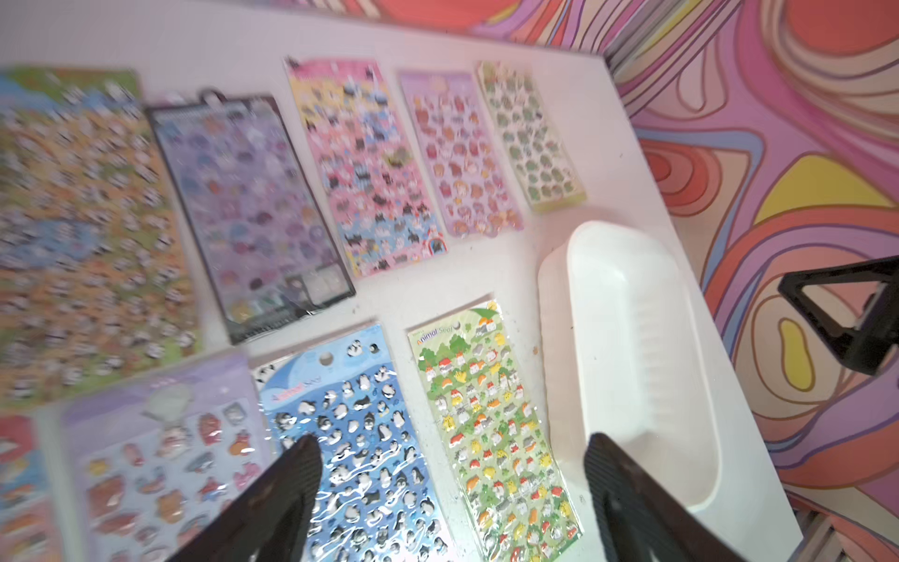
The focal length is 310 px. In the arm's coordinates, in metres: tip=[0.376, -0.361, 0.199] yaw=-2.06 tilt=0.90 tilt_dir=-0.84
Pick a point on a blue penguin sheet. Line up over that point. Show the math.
Blue penguin sheet: at (360, 437)
Where the gripper would land: (360, 423)
Offset right in the picture ~ 0.002 m
Offset up in the picture ~ -0.009 m
Picture right, in the arm's axes = (cos(yaw), sin(yaw)) = (cos(-2.06), sin(-2.06)) = (-0.470, -0.883)
Picture up, in the arm's axes = (-sin(yaw), cos(yaw)) = (0.883, -0.470)
Move = offset right * picture right + offset up * picture up = 0.002 * (-0.470, -0.883) + (-0.009) * (0.883, -0.470) = (-0.009, 0.002) m
New position = tip + move = (0.376, -0.361) + (-0.009, 0.002) = (0.367, -0.359) m
Length of the move = sqrt((-0.009)**2 + 0.002**2) = 0.009 m
Already lined up (within 0.02 m)? 0.009 < 0.02, so yes
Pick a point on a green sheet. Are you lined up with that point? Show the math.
Green sheet: at (492, 418)
Where the gripper would land: (360, 423)
Offset right in the picture ~ 0.118 m
Offset up in the picture ~ 0.002 m
Picture right, in the arm's axes = (cos(yaw), sin(yaw)) = (cos(-2.06), sin(-2.06)) = (-0.470, -0.883)
Picture up, in the arm's axes = (-sin(yaw), cos(yaw)) = (0.883, -0.470)
Move = offset right * picture right + offset up * picture up = 0.118 * (-0.470, -0.883) + 0.002 * (0.883, -0.470) = (-0.054, -0.105) m
New position = tip + move = (0.376, -0.361) + (-0.054, -0.105) = (0.322, -0.466) m
Length of the move = sqrt((-0.054)**2 + (-0.105)**2) = 0.118 m
Lined up (within 0.02 m)? 0.118 >= 0.02, so no
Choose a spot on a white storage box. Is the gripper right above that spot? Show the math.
White storage box: at (632, 350)
Where the gripper would land: (360, 423)
Offset right in the picture ~ 0.310 m
Offset up in the picture ~ 0.070 m
Picture right, in the arm's axes = (cos(yaw), sin(yaw)) = (cos(-2.06), sin(-2.06)) = (-0.470, -0.883)
Picture up, in the arm's axes = (-sin(yaw), cos(yaw)) = (0.883, -0.470)
Move = offset right * picture right + offset up * picture up = 0.310 * (-0.470, -0.883) + 0.070 * (0.883, -0.470) = (-0.084, -0.307) m
New position = tip + move = (0.376, -0.361) + (-0.084, -0.307) = (0.292, -0.668) m
Length of the move = sqrt((-0.084)**2 + (-0.307)**2) = 0.318 m
Lined up (within 0.02 m)? 0.318 >= 0.02, so no
